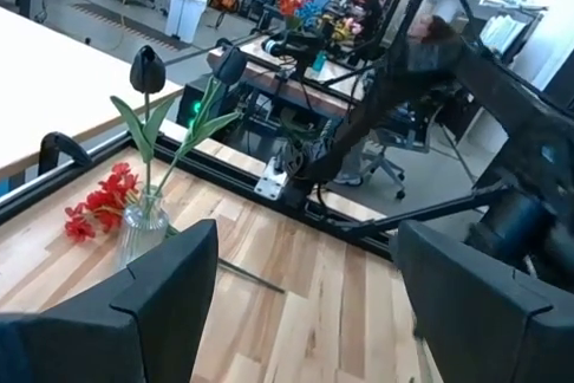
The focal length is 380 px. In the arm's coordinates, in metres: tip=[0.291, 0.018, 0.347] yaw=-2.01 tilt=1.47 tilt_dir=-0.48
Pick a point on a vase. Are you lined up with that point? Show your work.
Vase: pixel (144, 224)
Going straight down, the gripper lands: below the picture
Offset right in the picture ≈ -0.101 m
Offset up in the picture ≈ 0.318 m
Picture right, in the arm's axes = (cos(yaw), sin(yaw)) = (cos(-2.01), sin(-2.01)) = (-0.425, -0.905)
Picture up, in the arm's axes = (-sin(yaw), cos(yaw)) = (0.905, -0.425)
Move = offset right × picture right + offset up × picture up = -0.101 × (-0.425, -0.905) + 0.318 × (0.905, -0.425) = (0.331, -0.044) m
Goal = tip + move = (0.291, 0.018) + (0.331, -0.044) = (0.622, -0.026) m
Length of the move = √(0.331² + (-0.044)²) = 0.334 m
Lined up (within 0.02 m)? 0.334 ≥ 0.02, so no
